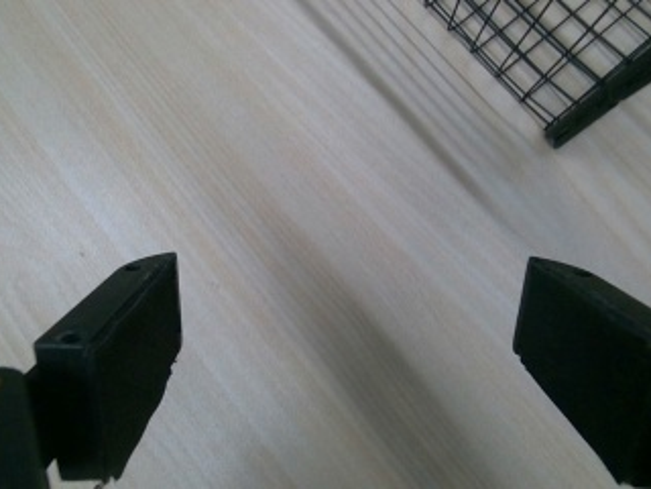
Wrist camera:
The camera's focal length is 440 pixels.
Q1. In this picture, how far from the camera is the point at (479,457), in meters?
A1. approximately 0.150 m

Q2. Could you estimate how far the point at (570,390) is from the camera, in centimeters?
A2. approximately 8.3 cm

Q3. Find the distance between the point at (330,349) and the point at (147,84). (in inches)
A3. approximately 4.9 in

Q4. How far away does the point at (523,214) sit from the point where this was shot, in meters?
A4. approximately 0.162 m

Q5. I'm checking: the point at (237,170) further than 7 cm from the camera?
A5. yep

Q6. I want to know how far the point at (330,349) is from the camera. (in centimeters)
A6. approximately 15.6 cm

